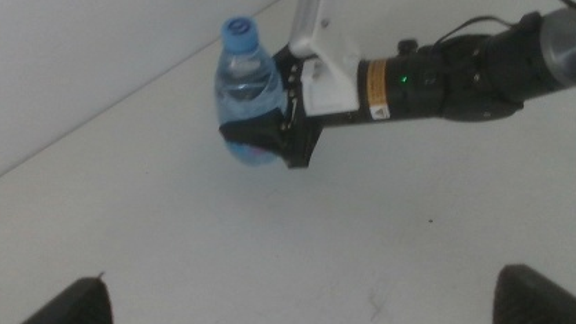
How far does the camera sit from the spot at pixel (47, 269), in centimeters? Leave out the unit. 60.1
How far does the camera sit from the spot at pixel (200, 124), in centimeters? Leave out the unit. 68.7
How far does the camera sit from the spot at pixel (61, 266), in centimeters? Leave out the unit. 60.2
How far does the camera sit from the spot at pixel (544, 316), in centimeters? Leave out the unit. 9.7
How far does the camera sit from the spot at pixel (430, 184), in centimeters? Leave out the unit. 62.5
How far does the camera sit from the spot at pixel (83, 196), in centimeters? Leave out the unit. 64.5
